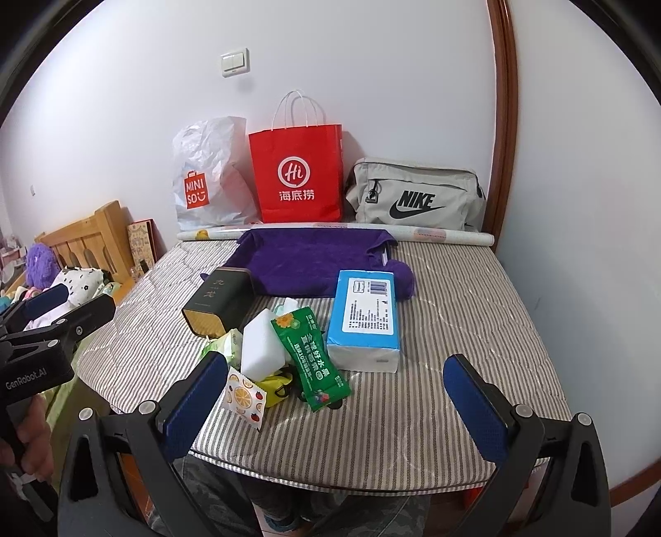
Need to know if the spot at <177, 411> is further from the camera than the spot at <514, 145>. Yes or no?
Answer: No.
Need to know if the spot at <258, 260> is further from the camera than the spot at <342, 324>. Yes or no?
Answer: Yes.
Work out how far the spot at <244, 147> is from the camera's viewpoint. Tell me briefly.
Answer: It's 607 millimetres away.
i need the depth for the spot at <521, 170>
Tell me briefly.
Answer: I'd estimate 541 millimetres.
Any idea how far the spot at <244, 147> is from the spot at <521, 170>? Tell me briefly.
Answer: That's roughly 795 millimetres.
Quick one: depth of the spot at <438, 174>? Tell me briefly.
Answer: About 578 millimetres.
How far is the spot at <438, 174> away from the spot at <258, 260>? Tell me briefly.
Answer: Approximately 496 millimetres.
